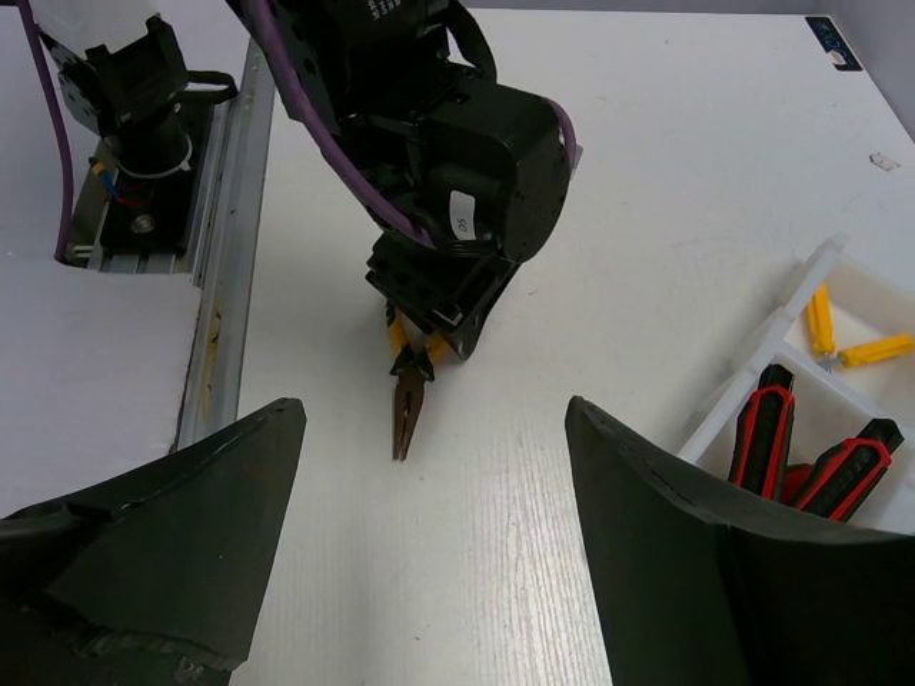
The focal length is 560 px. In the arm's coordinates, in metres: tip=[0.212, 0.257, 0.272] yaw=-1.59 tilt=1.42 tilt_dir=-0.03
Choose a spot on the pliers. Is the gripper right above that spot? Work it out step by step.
Pliers: at (415, 368)
Going straight down, the gripper lands at: (412, 572)
Offset right in the image: about -0.005 m
Offset up in the image: about 0.146 m
Image right, in the arm's axes = (cos(yaw), sin(yaw)) = (cos(-1.59), sin(-1.59)) = (-0.019, -1.000)
Image up, in the arm's axes = (-sin(yaw), cos(yaw)) = (1.000, -0.019)
Move = offset right * image right + offset up * image up = -0.005 * (-0.019, -1.000) + 0.146 * (1.000, -0.019) = (0.146, 0.002) m
New position = tip + move = (0.212, 0.257) + (0.146, 0.002) = (0.358, 0.259) m
Distance to move = sqrt(0.146^2 + 0.002^2) = 0.146 m
Lined up (within 0.02 m)? 0.146 >= 0.02, so no
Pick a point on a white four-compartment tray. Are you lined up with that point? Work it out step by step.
White four-compartment tray: at (839, 400)
Going straight down, the gripper lands at: (412, 572)
Offset right in the image: about 0.271 m
Offset up in the image: about 0.095 m
Image right, in the arm's axes = (cos(yaw), sin(yaw)) = (cos(-1.59), sin(-1.59)) = (-0.019, -1.000)
Image up, in the arm's axes = (-sin(yaw), cos(yaw)) = (1.000, -0.019)
Move = offset right * image right + offset up * image up = 0.271 * (-0.019, -1.000) + 0.095 * (1.000, -0.019) = (0.090, -0.273) m
New position = tip + move = (0.212, 0.257) + (0.090, -0.273) = (0.302, -0.016) m
Distance to move = sqrt(0.090^2 + (-0.273)^2) = 0.287 m
Lined up (within 0.02 m)? 0.287 >= 0.02, so no
